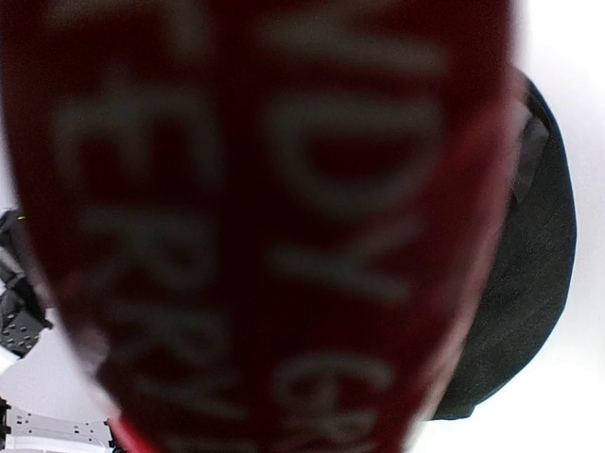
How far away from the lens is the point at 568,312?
0.156 meters

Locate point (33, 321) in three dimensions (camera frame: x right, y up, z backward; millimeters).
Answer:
(-289, -104, -269)

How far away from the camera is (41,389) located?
1.491 ft

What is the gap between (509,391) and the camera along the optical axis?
0.174 m

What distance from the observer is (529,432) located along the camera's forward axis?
154mm

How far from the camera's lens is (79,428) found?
404 millimetres

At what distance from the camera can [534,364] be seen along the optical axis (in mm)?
166

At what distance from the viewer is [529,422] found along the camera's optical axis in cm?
15.7

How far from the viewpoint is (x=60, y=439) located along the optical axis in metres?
0.365

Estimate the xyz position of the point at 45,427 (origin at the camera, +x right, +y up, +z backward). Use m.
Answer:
(-0.413, -0.333, -0.355)

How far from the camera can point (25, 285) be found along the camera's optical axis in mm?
266
